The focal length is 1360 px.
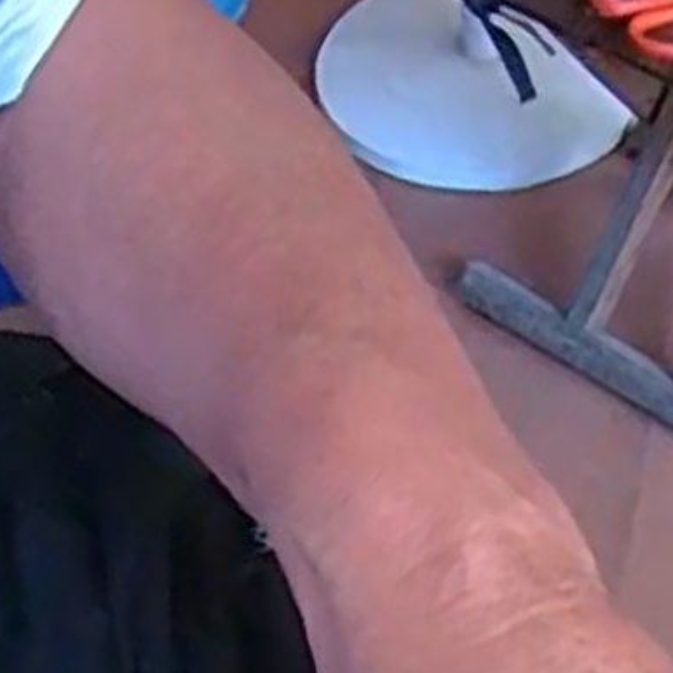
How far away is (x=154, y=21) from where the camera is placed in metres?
0.348

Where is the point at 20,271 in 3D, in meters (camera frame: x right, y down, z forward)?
(-0.082, -0.017, 0.361)

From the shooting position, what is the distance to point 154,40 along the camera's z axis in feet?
1.128

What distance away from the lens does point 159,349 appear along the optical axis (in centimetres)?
31.1

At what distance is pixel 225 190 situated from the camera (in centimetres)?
30.3

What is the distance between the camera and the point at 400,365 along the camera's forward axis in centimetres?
25.8

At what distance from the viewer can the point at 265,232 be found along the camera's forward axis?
0.292m

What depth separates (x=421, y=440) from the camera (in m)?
0.242

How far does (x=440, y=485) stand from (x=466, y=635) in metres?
0.030

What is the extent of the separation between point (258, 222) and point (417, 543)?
0.317ft

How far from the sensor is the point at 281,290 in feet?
0.914

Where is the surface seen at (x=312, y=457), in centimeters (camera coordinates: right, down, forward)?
(-0.4, 2.2, 24.1)

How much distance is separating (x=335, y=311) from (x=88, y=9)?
4.93 inches

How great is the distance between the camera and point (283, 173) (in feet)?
1.011

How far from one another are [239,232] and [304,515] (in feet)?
0.260

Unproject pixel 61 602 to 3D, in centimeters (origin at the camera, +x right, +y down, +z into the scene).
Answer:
(-7.7, 7.5, 38.6)
